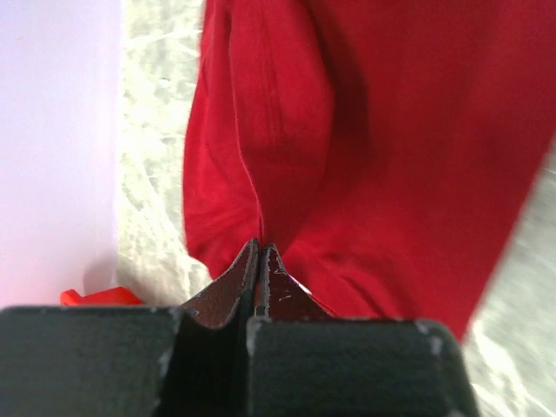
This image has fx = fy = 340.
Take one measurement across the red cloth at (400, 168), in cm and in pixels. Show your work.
Actual size ≈ 27.1 cm
Edge pixels: (184, 168), (537, 168)
Apparent size = 537 - 184 = 353 px
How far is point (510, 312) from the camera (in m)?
0.200
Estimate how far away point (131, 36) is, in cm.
38.0
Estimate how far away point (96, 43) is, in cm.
37.8
